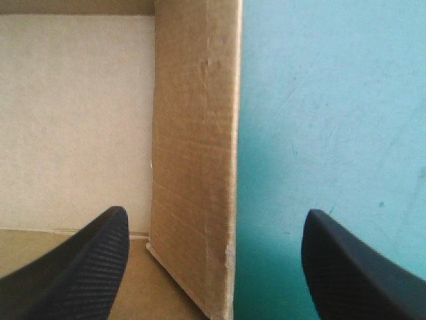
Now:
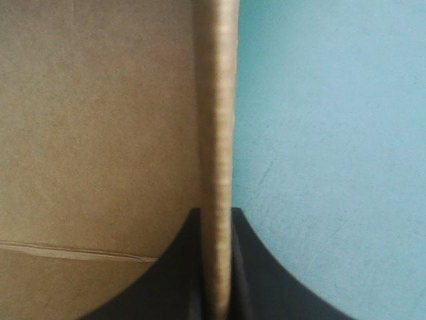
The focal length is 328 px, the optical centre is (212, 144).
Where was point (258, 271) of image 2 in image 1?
on the gripper
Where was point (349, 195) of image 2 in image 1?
[303, 43]
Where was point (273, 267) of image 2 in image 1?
on the gripper
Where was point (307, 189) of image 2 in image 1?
[251, 46]
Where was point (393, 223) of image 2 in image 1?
[359, 68]
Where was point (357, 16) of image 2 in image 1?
out of view
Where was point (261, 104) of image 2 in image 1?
out of view
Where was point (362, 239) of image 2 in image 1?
[322, 95]
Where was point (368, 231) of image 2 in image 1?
[329, 84]
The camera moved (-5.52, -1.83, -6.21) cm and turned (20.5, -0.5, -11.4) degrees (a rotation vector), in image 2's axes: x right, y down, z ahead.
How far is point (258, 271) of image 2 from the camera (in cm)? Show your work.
Match in image 1: it moves with the camera, so can't triangulate
Estimated depth ≈ 7.8 cm
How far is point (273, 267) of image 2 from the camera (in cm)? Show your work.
Match in image 1: it moves with the camera, so can't triangulate
Estimated depth ≈ 8.1 cm
